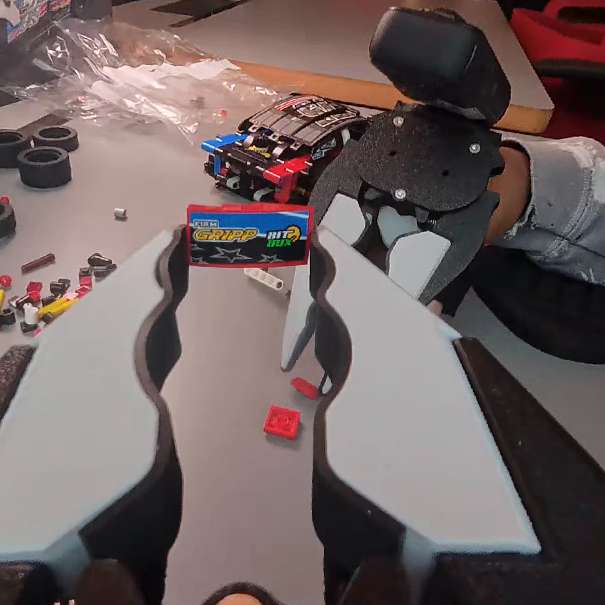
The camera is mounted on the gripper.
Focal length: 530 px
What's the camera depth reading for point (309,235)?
5.4 in.
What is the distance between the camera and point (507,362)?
13.3 in.
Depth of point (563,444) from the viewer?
3.1 in.
